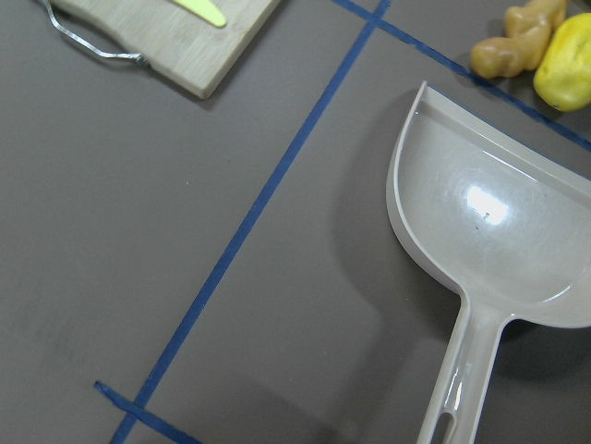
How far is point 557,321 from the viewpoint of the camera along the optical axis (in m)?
0.331

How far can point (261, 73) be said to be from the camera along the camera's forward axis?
38.6 centimetres

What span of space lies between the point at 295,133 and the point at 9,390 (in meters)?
0.304

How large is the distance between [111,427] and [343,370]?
183 millimetres

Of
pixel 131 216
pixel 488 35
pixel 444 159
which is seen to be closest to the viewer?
pixel 131 216

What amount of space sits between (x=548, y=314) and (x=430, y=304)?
0.313 feet

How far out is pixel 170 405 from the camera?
1.088ft

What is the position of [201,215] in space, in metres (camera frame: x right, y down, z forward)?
(-0.079, -0.007, 0.359)

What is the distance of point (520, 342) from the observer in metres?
0.363

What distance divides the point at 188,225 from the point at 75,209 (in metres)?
0.093

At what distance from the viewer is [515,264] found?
1.228ft

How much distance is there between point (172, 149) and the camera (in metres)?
0.367

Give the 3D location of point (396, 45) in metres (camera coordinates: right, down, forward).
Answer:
(0.095, -0.168, 0.404)

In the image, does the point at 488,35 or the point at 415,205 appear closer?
the point at 415,205

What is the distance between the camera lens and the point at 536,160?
39.3 centimetres

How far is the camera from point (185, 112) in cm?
37.4

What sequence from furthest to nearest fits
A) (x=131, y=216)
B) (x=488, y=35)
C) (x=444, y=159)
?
1. (x=488, y=35)
2. (x=444, y=159)
3. (x=131, y=216)

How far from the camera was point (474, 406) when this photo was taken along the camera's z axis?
0.918 feet

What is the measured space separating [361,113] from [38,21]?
0.297 metres

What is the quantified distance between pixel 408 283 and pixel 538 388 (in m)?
0.138

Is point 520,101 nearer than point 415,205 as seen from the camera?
No

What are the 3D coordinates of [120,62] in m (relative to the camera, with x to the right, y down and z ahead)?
(-0.154, -0.142, 0.376)

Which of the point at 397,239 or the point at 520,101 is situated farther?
the point at 520,101
